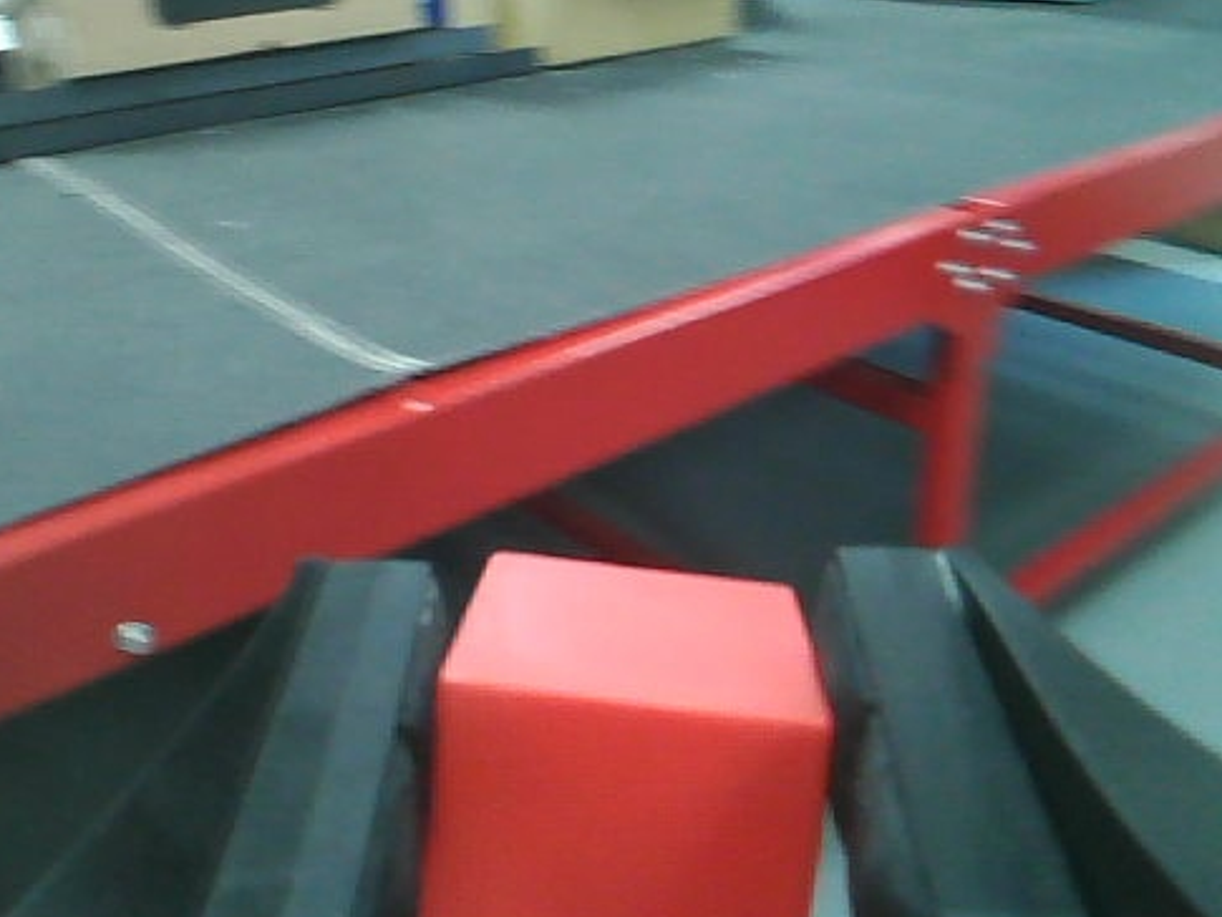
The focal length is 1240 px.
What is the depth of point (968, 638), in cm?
10.0
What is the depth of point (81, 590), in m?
0.693
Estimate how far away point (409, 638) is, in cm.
10.0
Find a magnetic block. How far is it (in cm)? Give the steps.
Position in the image: (633, 809)
Opposite edges: (437, 745), (826, 781)
Span in pixels = sqrt((826 - 437)^2 + (781 - 745)^2) = 391 px
True span: about 3.1 cm
Distance = focal length * true span / span in pixels = 1240 * 3.1 / 391 = 9.8 cm
